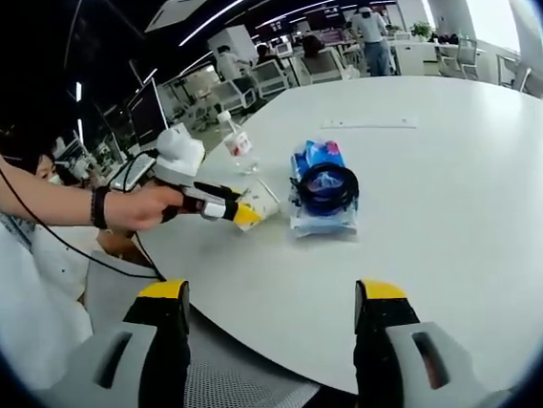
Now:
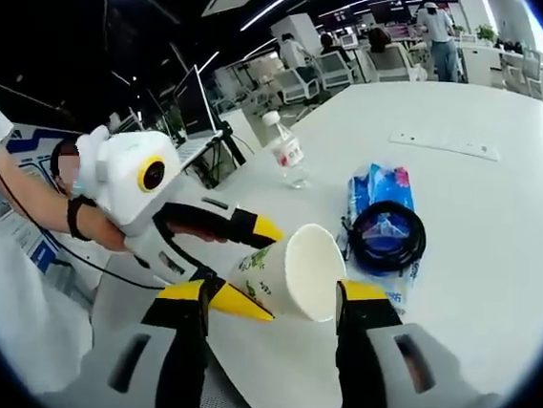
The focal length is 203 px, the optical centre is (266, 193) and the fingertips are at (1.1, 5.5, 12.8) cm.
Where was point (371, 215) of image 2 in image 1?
[312, 175]
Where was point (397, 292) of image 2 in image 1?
[346, 221]
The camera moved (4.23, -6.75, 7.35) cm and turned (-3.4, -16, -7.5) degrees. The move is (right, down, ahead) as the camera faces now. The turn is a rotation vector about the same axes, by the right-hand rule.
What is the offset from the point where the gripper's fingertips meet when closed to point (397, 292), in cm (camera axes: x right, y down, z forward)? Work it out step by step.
In image 1: (346, 221)
Lens distortion: too large to triangulate
Depth ≈ 17.5 cm
Right of the camera ≈ 15.0 cm
Down from the camera ≈ 11.4 cm
Offset = (right, down, depth) - fingertips = (15.0, 11.4, 17.5) - (1.1, 5.5, 12.8) = (13.9, 5.9, 4.7) cm
Would closing now pinch that exact spot? no
